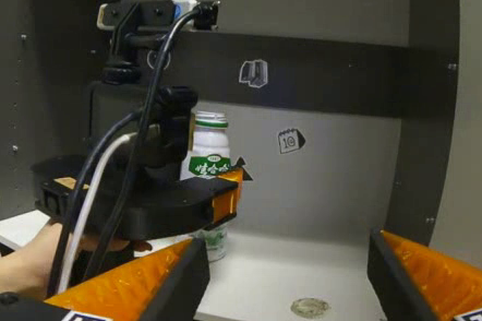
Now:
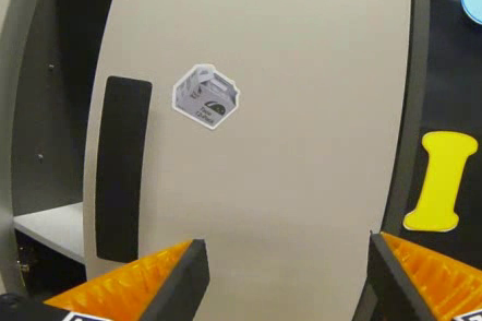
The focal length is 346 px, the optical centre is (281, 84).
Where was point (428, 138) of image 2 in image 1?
hidden
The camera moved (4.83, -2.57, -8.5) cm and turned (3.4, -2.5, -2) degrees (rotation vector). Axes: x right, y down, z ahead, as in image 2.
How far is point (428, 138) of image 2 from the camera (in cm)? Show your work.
In image 1: hidden, so can't triangulate
Depth by eye ≈ 82.2 cm
